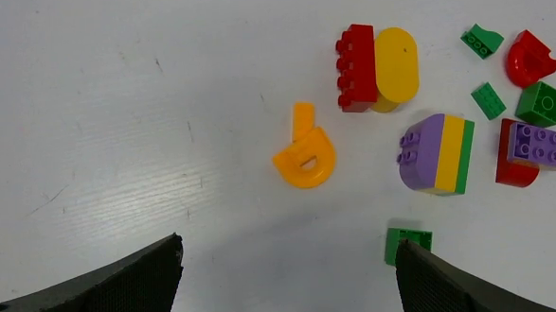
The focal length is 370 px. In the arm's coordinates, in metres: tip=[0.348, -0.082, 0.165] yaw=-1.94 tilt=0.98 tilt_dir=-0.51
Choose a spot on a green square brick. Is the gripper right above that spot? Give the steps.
Green square brick: pixel (485, 95)
Going straight down, the gripper lands at: (256, 237)
Gap right in the picture ~ 0.210 m
Gap up in the picture ~ 0.135 m
Picture right, in the arm's axes = (cos(yaw), sin(yaw)) = (cos(-1.94), sin(-1.94)) = (-0.361, -0.933)
Picture up, in the arm's axes = (-sin(yaw), cos(yaw)) = (0.933, -0.361)
Move = gap right * picture right + gap up * picture up = 0.210 * (-0.361, -0.933) + 0.135 * (0.933, -0.361) = (0.050, -0.245) m
Goal = tip + move = (0.348, -0.082) + (0.050, -0.245) = (0.398, -0.327) m
Length of the move = sqrt(0.050**2 + (-0.245)**2) = 0.250 m
Lined up (within 0.02 m)? 0.250 >= 0.02, so no
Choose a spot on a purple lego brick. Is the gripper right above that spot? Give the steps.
Purple lego brick: pixel (418, 160)
Going straight down, the gripper lands at: (256, 237)
Gap right in the picture ~ 0.128 m
Gap up in the picture ~ 0.065 m
Picture right, in the arm's axes = (cos(yaw), sin(yaw)) = (cos(-1.94), sin(-1.94)) = (-0.361, -0.933)
Picture up, in the arm's axes = (-sin(yaw), cos(yaw)) = (0.933, -0.361)
Move = gap right * picture right + gap up * picture up = 0.128 * (-0.361, -0.933) + 0.065 * (0.933, -0.361) = (0.014, -0.143) m
Goal = tip + move = (0.348, -0.082) + (0.014, -0.143) = (0.362, -0.225) m
Length of the move = sqrt(0.014**2 + (-0.143)**2) = 0.144 m
Lined up (within 0.02 m)? 0.144 >= 0.02, so no
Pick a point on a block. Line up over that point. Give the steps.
Block: pixel (542, 102)
Going straight down, the gripper lands at: (256, 237)
Gap right in the picture ~ 0.260 m
Gap up in the picture ~ 0.129 m
Picture right, in the arm's axes = (cos(yaw), sin(yaw)) = (cos(-1.94), sin(-1.94)) = (-0.361, -0.933)
Picture up, in the arm's axes = (-sin(yaw), cos(yaw)) = (0.933, -0.361)
Move = gap right * picture right + gap up * picture up = 0.260 * (-0.361, -0.933) + 0.129 * (0.933, -0.361) = (0.026, -0.289) m
Goal = tip + move = (0.348, -0.082) + (0.026, -0.289) = (0.374, -0.371) m
Length of the move = sqrt(0.026**2 + (-0.289)**2) = 0.290 m
Lined up before moving (within 0.02 m)? 0.290 >= 0.02, so no
